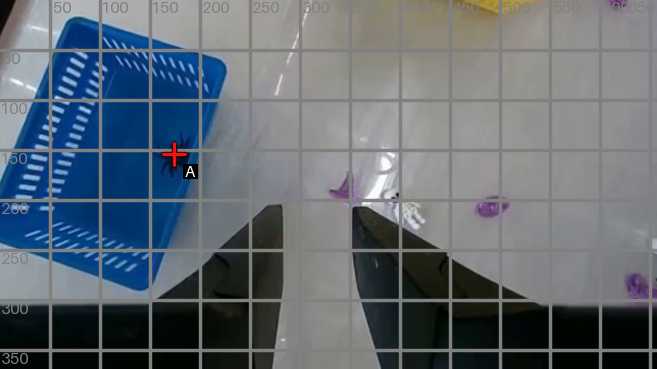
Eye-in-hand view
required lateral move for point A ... left
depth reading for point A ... 30.1 centimeters
